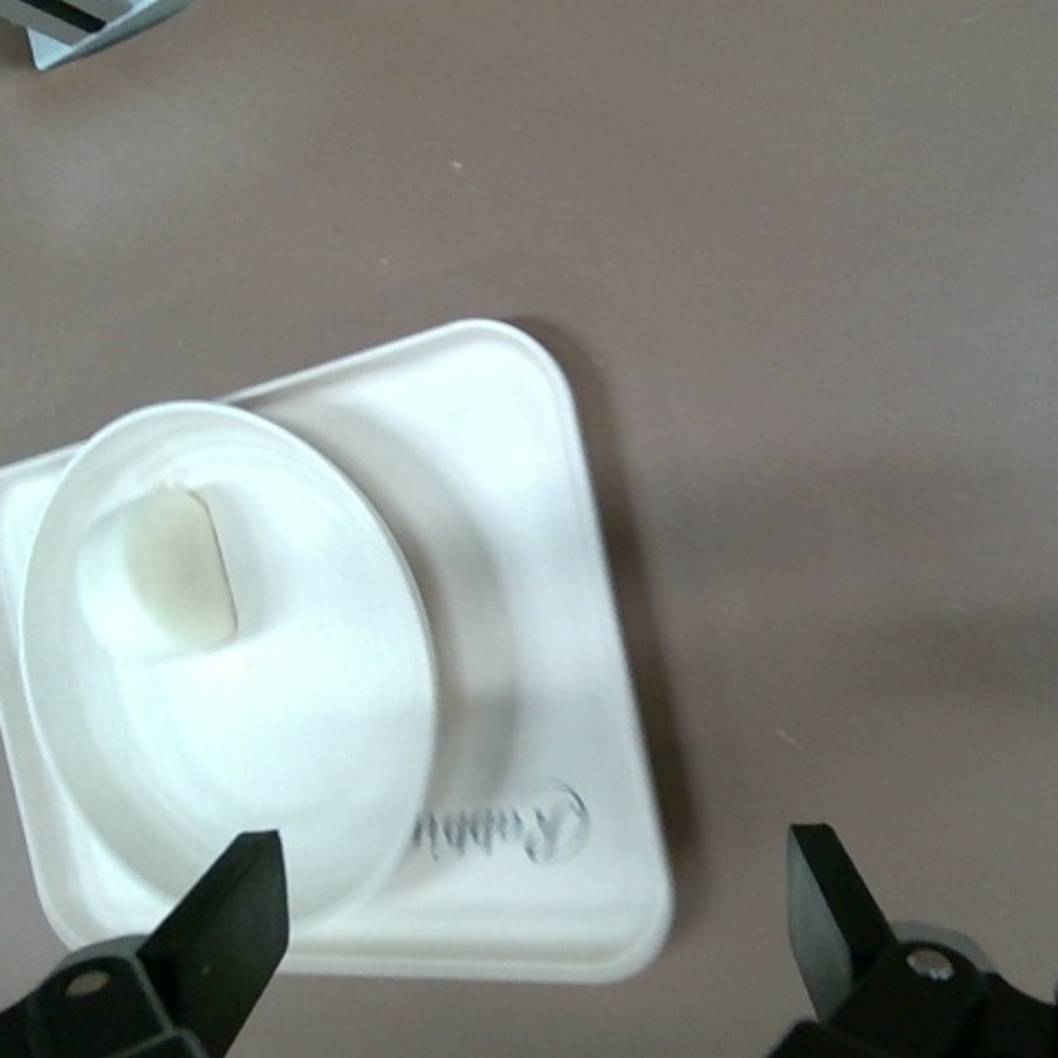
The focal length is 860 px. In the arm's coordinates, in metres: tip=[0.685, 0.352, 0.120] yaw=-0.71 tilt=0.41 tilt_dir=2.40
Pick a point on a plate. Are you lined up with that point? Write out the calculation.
Plate: at (296, 728)
Going straight down, the gripper lands at: (700, 687)
Gap right in the image ~ -0.155 m
Gap up in the image ~ -0.029 m
Image right, in the arm's axes = (cos(yaw), sin(yaw)) = (cos(-0.71), sin(-0.71)) = (0.758, -0.652)
Image up, in the arm's axes = (-sin(yaw), cos(yaw)) = (0.652, 0.758)
Move = gap right * image right + gap up * image up = -0.155 * (0.758, -0.652) + (-0.029) * (0.652, 0.758) = (-0.136, 0.079) m
New position = tip + move = (0.685, 0.352) + (-0.136, 0.079) = (0.549, 0.431) m
Length of the move = sqrt((-0.136)**2 + 0.079**2) = 0.157 m
Lined up (within 0.02 m)? 0.157 >= 0.02, so no
